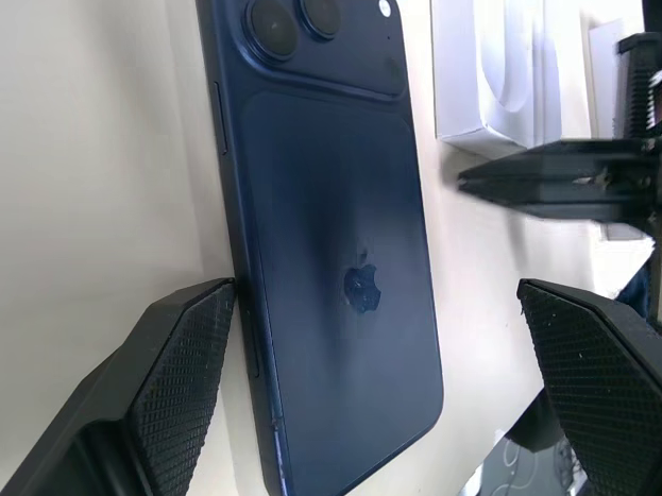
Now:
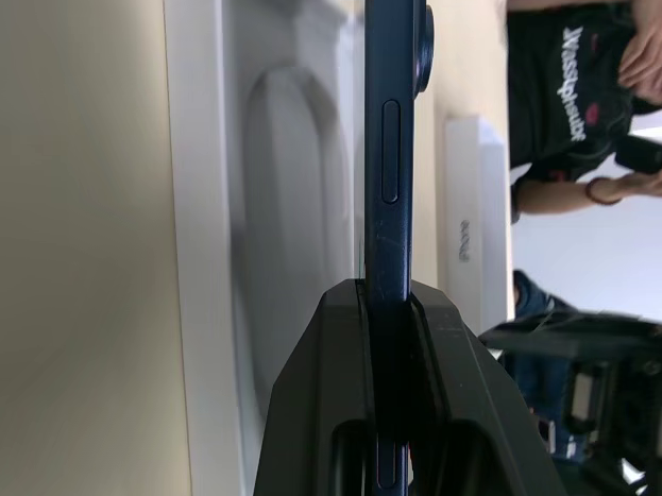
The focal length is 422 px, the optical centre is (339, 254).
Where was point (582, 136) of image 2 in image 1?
out of view
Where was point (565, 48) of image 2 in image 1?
out of view
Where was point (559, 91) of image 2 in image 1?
out of view
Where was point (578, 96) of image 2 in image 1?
out of view
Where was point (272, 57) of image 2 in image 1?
out of view
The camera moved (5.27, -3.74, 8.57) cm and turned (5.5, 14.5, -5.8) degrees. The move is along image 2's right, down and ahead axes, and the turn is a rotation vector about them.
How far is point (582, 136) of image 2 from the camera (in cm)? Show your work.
Match in image 1: out of view, so can't triangulate
Depth ≈ 87.3 cm
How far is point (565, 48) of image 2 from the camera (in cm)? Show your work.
Match in image 1: out of view, so can't triangulate
Depth ≈ 83.6 cm
